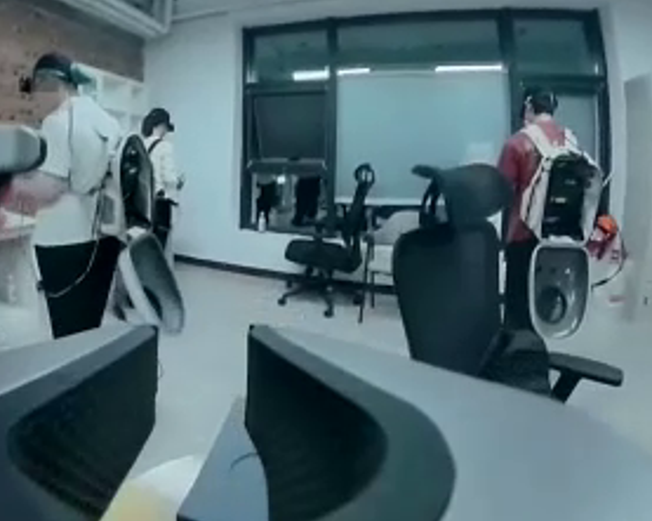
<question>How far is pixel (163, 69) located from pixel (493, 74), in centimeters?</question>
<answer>roughly 332.3 centimeters</answer>
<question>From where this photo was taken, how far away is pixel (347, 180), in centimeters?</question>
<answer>Looks like 347.7 centimeters.</answer>
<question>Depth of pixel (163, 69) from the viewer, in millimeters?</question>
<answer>It's roughly 3087 millimeters from the lens.</answer>
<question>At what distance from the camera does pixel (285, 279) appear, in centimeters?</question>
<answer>I'd estimate 351.7 centimeters.</answer>
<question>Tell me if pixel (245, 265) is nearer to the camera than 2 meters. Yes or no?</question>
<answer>No.</answer>
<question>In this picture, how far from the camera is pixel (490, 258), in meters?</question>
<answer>Roughly 1.111 meters from the viewpoint.</answer>
